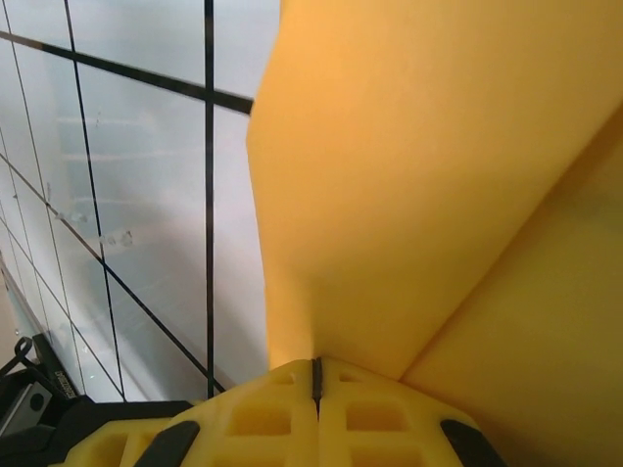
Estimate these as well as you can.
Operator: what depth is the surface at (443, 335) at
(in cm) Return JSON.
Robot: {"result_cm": 6.7}
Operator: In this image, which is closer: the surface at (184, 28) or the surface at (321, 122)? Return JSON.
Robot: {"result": "surface at (321, 122)"}
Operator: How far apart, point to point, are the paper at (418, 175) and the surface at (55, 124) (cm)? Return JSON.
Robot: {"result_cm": 21.1}
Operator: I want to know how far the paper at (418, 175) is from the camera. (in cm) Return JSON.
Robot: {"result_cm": 6.2}
